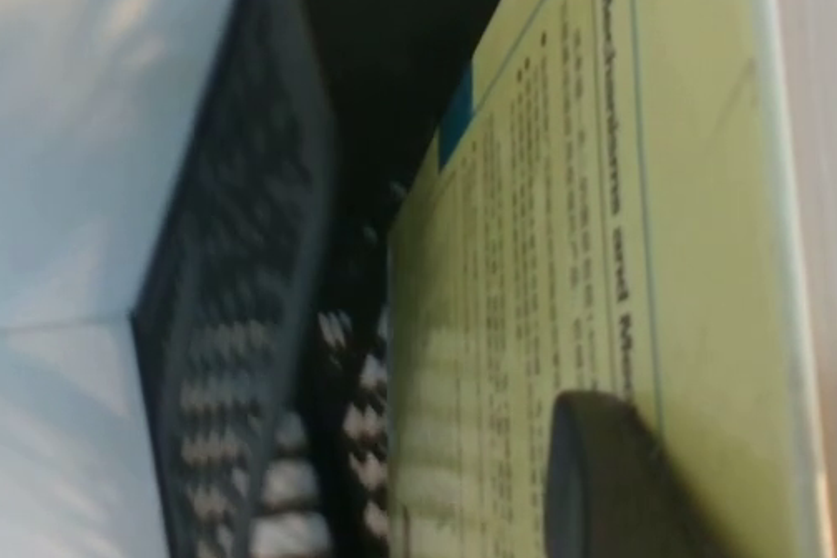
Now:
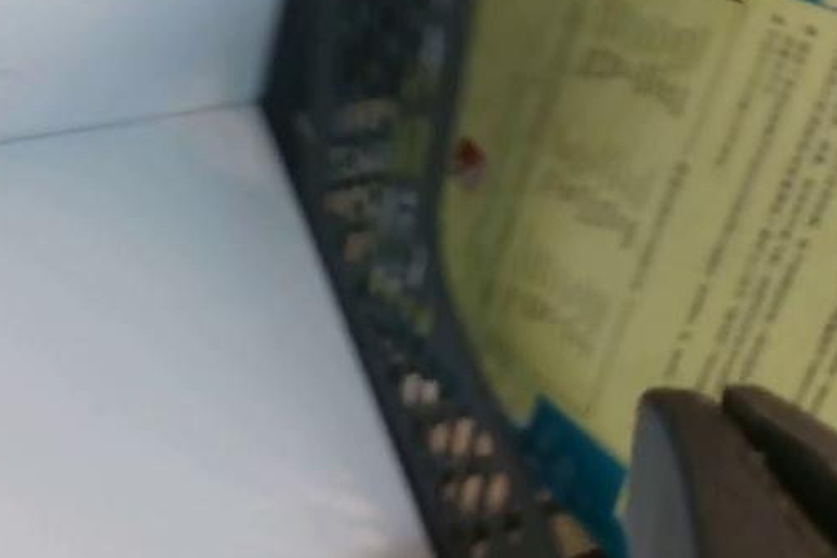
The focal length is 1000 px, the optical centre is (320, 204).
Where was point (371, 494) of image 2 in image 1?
out of view
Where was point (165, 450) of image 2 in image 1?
out of view
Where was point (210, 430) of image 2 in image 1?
out of view
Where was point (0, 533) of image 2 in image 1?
out of view
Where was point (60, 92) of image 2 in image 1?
out of view
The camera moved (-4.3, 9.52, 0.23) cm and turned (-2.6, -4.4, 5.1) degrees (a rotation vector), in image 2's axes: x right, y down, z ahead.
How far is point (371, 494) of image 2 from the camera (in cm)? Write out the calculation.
Same point in image 1: out of view, so can't triangulate
Estimated depth ~ 42.9 cm
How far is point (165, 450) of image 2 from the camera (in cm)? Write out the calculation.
Same point in image 1: out of view, so can't triangulate
Estimated depth ~ 42.0 cm
